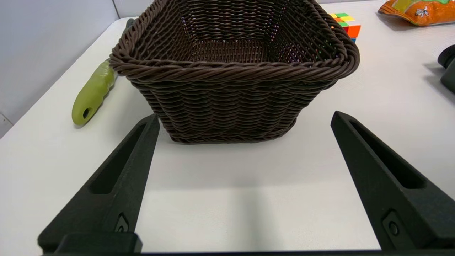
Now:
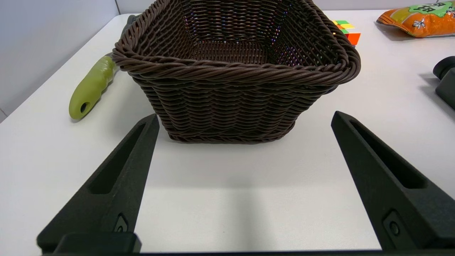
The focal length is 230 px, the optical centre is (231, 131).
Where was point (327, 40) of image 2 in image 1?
[325, 34]
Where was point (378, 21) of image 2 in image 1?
[379, 11]
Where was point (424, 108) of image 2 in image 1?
[429, 99]
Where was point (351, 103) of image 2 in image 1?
[353, 97]
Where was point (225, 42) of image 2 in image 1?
[224, 41]
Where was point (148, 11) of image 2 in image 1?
[145, 14]
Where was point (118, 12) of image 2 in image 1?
[118, 17]
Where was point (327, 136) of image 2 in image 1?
[329, 133]
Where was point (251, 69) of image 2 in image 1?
[248, 68]
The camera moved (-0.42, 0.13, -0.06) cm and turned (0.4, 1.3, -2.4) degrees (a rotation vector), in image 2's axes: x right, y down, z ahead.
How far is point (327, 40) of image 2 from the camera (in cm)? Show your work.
In image 1: (325, 34)
Lens distortion: small
With the camera's turn undone = (325, 34) rotated by (-0.4, -1.3, 2.4) degrees = (323, 41)
Parallax in x = 323 − 327 = -4 px, too small to triangulate
Depth ≈ 20.9 cm
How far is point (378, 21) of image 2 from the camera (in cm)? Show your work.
In image 1: (379, 11)
Lens distortion: small
With the camera's turn undone = (379, 11) rotated by (-0.4, -1.3, 2.4) degrees = (376, 21)
Parallax in x = 376 − 378 = -2 px, too small to triangulate
Depth ≈ 51.1 cm
